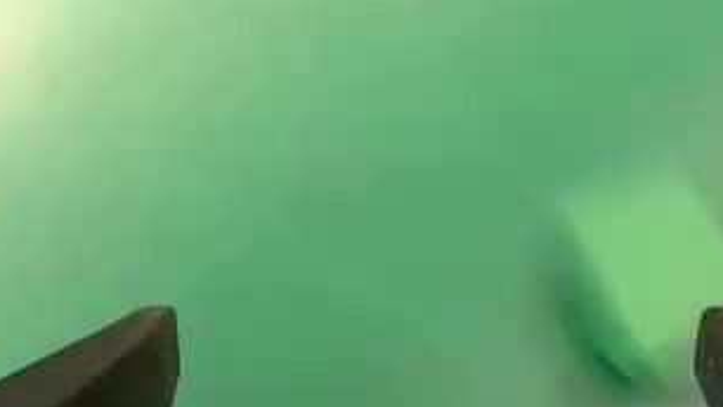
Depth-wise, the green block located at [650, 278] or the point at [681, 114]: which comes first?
The green block located at [650, 278].
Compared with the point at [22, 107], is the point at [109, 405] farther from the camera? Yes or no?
No.
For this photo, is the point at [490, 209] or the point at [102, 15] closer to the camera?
The point at [490, 209].
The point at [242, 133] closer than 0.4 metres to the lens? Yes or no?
Yes.
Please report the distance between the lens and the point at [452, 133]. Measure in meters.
0.190 metres.
